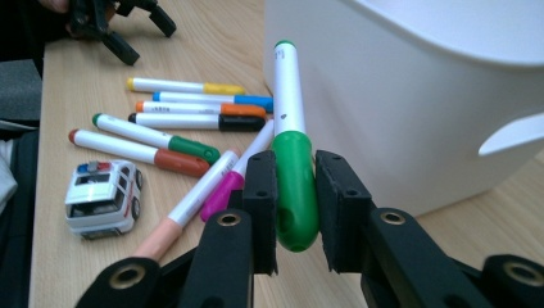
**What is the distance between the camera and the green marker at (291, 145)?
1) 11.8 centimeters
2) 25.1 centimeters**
1) 11.8 centimeters

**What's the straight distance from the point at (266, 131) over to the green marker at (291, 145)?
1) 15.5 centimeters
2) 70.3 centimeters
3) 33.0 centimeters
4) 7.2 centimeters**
1) 15.5 centimeters

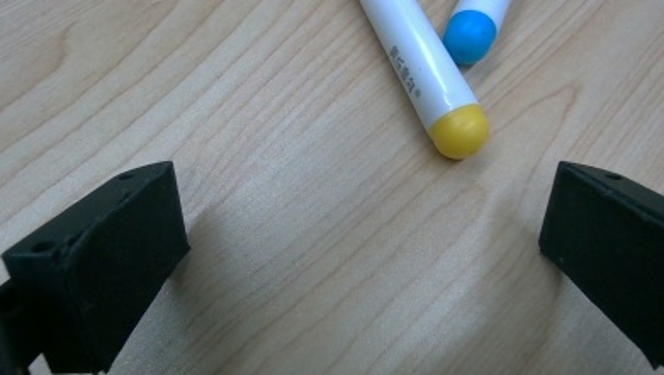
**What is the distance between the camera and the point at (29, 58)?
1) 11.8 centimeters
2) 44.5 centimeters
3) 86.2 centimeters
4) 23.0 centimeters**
1) 11.8 centimeters

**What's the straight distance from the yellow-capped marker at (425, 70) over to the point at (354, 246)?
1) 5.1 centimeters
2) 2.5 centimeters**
1) 5.1 centimeters

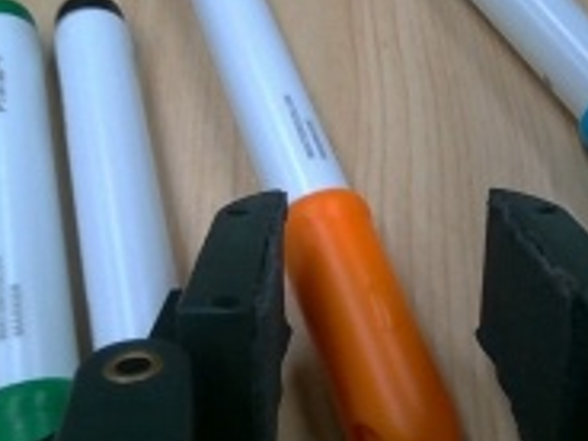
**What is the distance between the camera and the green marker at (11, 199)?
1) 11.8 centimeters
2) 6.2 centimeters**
1) 11.8 centimeters

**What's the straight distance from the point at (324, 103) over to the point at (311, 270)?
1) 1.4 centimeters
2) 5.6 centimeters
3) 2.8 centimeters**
2) 5.6 centimeters

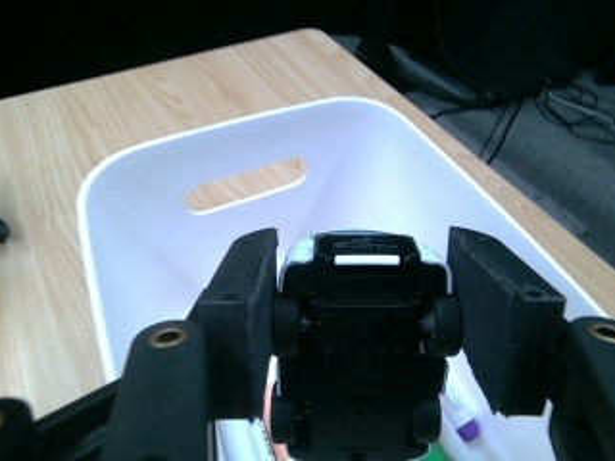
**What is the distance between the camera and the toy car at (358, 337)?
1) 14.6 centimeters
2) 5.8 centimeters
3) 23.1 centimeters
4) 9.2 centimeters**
4) 9.2 centimeters

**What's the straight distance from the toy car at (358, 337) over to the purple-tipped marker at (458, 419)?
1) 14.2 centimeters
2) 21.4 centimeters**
2) 21.4 centimeters

